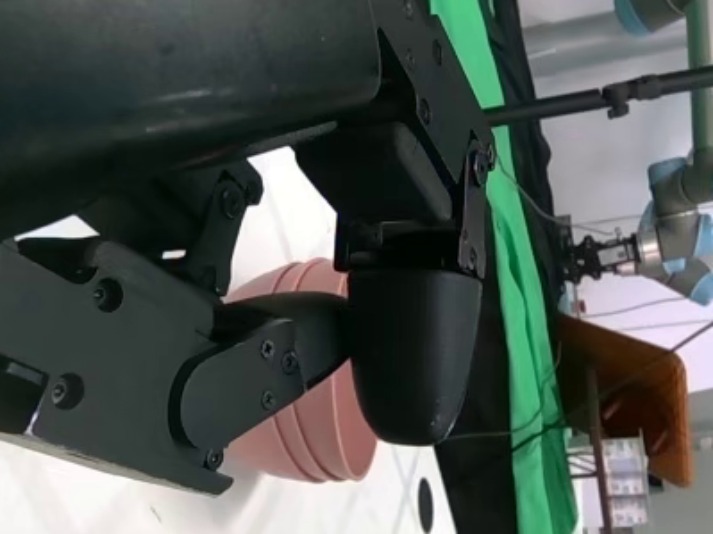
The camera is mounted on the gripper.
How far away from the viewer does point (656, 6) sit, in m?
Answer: Approximately 1.505 metres
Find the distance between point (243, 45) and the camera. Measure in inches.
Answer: Approximately 3.0 inches
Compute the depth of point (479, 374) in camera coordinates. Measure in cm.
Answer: Approximately 100.8 centimetres
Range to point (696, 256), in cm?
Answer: Approximately 132.2 centimetres
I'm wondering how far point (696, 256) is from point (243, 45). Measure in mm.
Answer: Approximately 1412 millimetres
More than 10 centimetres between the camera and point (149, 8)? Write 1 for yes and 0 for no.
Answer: 0
